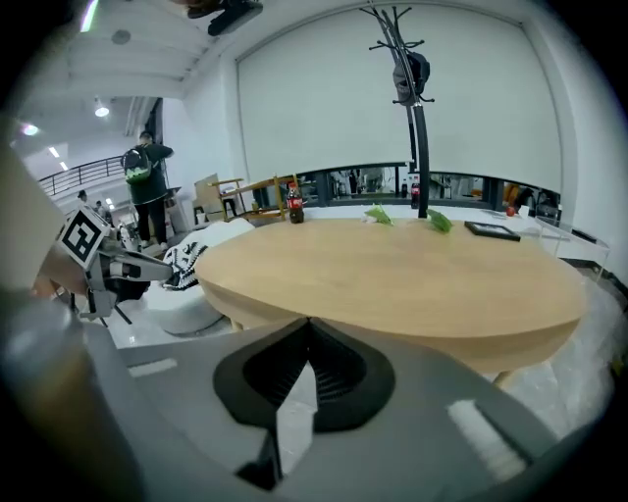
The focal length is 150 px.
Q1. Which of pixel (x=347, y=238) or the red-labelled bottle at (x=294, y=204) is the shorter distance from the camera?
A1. pixel (x=347, y=238)

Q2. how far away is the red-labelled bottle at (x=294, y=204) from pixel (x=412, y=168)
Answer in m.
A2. approx. 1.082 metres

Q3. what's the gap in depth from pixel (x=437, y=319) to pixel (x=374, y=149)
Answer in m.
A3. approx. 0.909 metres

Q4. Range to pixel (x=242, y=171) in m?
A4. approx. 1.561 metres

